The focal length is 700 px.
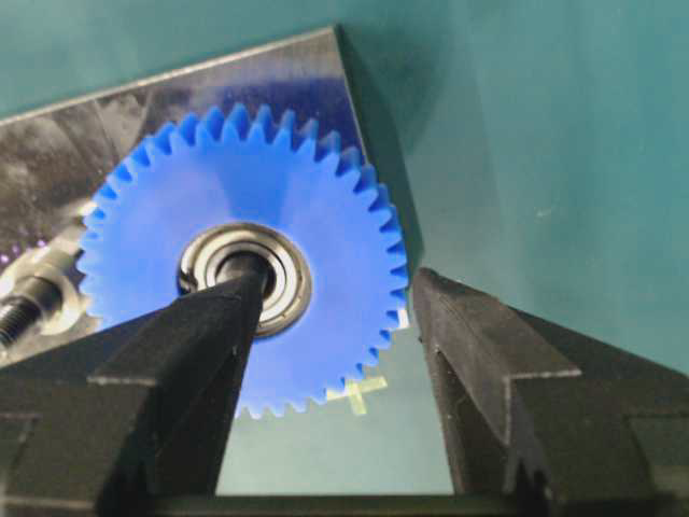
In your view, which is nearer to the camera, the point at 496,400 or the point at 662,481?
the point at 662,481

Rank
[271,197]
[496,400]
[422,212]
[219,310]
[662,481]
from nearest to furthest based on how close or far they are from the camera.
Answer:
[662,481], [496,400], [219,310], [271,197], [422,212]

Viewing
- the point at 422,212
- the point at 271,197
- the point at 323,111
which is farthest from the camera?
the point at 422,212

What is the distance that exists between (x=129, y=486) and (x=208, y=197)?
3.78 inches

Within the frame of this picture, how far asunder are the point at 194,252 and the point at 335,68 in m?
0.075

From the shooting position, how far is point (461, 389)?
0.128 m

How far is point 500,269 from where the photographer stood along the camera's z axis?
25.6 cm

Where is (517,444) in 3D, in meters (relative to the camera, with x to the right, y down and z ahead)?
(0.023, 0.023, 0.092)

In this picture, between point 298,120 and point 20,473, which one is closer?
point 20,473

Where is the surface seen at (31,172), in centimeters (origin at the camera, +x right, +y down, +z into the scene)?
(-9.9, -3.1, 22.5)

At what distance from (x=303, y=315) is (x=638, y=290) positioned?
13.9 centimetres

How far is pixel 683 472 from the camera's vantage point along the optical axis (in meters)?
0.078

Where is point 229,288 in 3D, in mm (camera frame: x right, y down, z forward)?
(-22, 4, 137)

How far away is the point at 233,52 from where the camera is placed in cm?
22.7

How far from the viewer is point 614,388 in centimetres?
8.7

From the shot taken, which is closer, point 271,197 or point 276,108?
point 271,197

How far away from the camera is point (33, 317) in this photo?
204 millimetres

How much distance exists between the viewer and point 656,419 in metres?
0.080

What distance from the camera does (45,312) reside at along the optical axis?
20.9 cm

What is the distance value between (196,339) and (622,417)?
63 mm

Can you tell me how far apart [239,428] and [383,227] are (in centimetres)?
14.5

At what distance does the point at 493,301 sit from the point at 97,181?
0.484ft

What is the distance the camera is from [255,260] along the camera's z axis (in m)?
0.177
